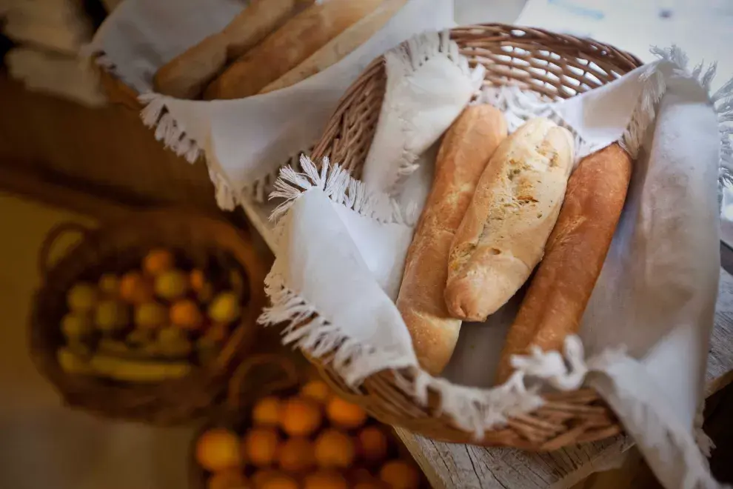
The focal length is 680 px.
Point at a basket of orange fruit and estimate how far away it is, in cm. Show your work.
Pixel: (147, 314)
Opposite edges: (34, 361), (263, 267)
Apparent size = √((263 - 34)² + (361 - 267)²) = 248 px
True size ≈ 37.4 cm
Depth = focal length × true size / apparent size = 680 × 37.4 / 248 = 102.5 cm
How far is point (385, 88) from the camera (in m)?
0.797
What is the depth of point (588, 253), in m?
0.684
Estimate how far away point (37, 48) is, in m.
1.106
